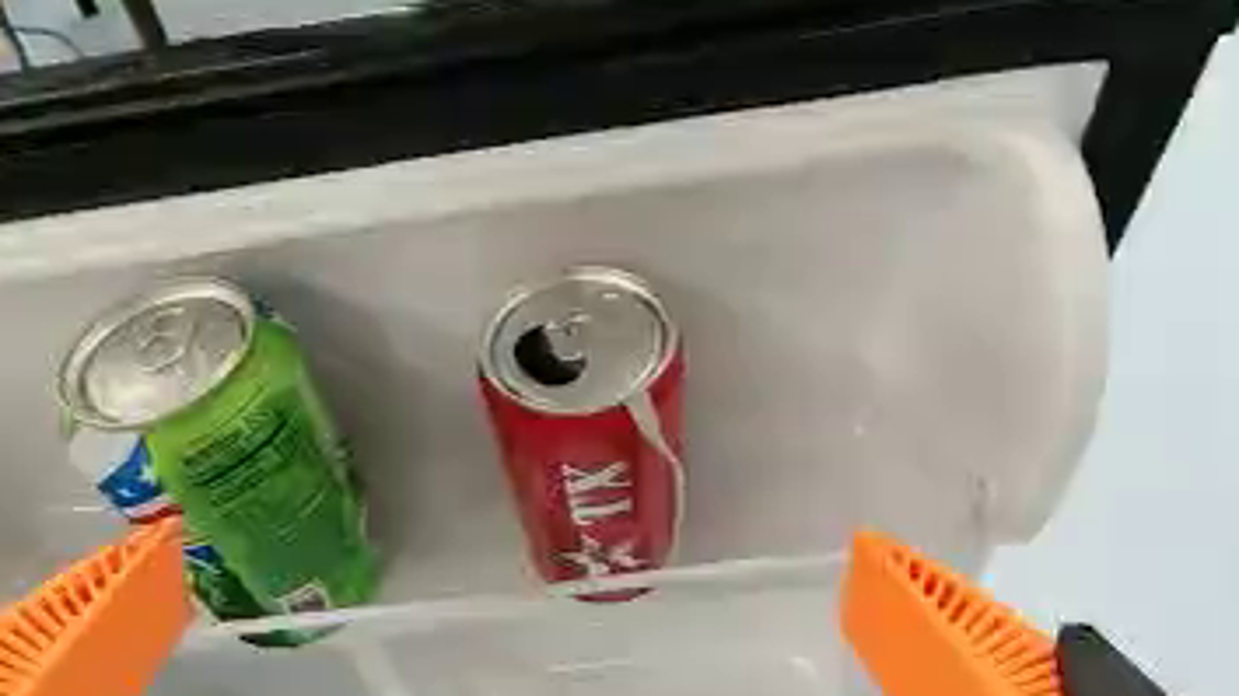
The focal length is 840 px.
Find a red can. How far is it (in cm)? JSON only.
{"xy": [603, 484], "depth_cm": 22.4}
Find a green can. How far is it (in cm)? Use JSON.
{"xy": [264, 484], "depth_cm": 22.1}
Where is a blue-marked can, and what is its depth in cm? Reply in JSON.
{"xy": [124, 477], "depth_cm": 20.7}
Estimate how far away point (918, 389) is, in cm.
26.3
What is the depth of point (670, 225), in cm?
23.3
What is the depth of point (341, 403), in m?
0.281
